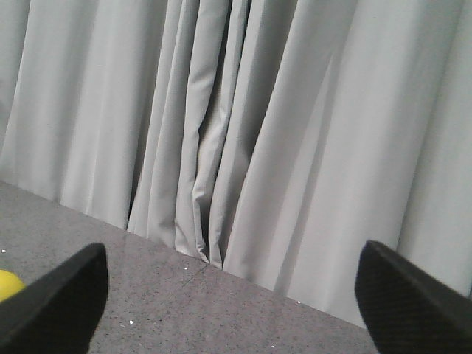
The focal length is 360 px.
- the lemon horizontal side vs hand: left
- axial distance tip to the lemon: 23.1 centimeters
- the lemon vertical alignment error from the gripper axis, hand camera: down: 18.5 centimeters
